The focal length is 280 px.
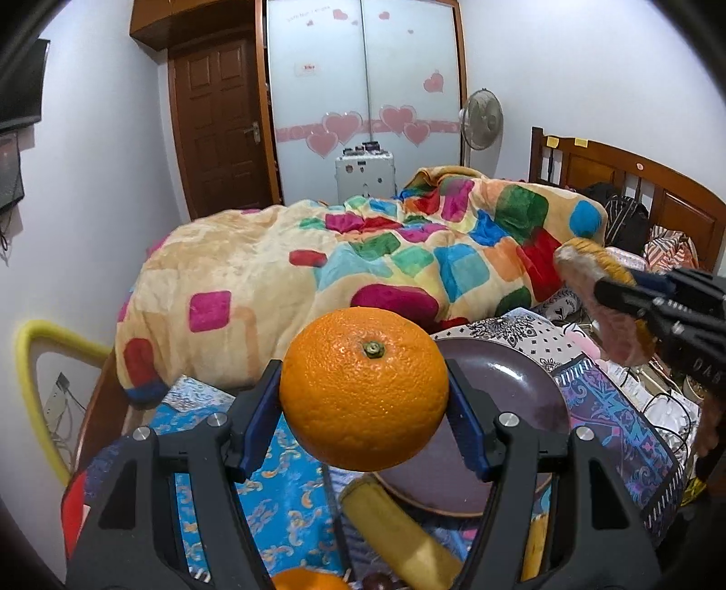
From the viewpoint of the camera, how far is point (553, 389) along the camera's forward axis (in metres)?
0.214

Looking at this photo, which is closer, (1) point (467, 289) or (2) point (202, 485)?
(2) point (202, 485)

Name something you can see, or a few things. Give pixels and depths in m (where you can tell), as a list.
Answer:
- banana [399, 536]
- checked blanket [363, 254]
- brown plate [522, 386]: 0.236 m

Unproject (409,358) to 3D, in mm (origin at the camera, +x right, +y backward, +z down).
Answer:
(14, -87, 21)

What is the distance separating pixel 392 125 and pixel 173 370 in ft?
6.519

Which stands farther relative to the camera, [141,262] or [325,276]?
[141,262]

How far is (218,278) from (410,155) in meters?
1.832

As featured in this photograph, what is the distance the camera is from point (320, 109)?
1.611 m

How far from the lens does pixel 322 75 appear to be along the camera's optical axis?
57.83 inches

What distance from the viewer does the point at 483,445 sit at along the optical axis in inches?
2.50

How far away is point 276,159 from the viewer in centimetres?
171.7

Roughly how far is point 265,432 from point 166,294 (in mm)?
569

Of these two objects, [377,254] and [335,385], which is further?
[377,254]

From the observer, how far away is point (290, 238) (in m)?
0.711

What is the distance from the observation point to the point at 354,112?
65.52 inches

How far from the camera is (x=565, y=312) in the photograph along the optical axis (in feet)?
1.880

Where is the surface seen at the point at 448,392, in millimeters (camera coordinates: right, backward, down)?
(31, -93, 36)

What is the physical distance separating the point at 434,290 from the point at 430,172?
69.1 cm
